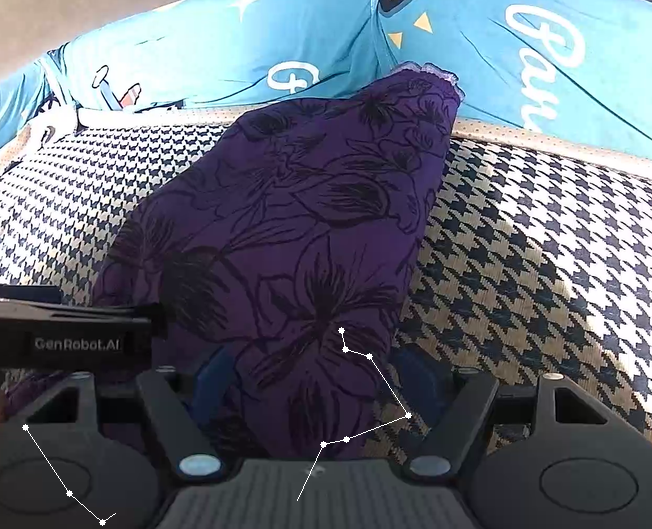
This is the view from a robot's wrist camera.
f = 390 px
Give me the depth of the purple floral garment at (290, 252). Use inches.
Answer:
Relative to the camera, the purple floral garment at (290, 252) sits at a depth of 8.4 inches.
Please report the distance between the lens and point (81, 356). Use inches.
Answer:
From the viewpoint of this photo, point (81, 356) is 4.8 inches away.
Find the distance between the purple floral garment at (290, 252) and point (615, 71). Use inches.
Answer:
The actual distance between the purple floral garment at (290, 252) and point (615, 71) is close to 13.9 inches.
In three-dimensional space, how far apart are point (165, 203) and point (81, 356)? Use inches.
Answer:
The direct distance between point (165, 203) and point (81, 356) works out to 6.4 inches.
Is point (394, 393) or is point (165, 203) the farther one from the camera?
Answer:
Between point (394, 393) and point (165, 203), the greater distance from the camera belongs to point (165, 203).
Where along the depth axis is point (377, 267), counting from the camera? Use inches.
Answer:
The distance between the lens and point (377, 267) is 7.9 inches.
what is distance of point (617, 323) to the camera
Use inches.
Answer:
Along the camera's viewing axis, point (617, 323) is 7.4 inches out.
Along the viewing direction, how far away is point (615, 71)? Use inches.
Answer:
Point (615, 71) appears at a camera distance of 10.4 inches.
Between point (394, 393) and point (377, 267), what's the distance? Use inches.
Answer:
The actual distance between point (394, 393) and point (377, 267) is close to 2.6 inches.
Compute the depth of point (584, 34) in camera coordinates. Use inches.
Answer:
The z-distance from the camera to point (584, 34) is 10.4 inches.
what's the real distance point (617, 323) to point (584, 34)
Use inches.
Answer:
The actual distance between point (617, 323) and point (584, 34) is close to 10.9 inches.
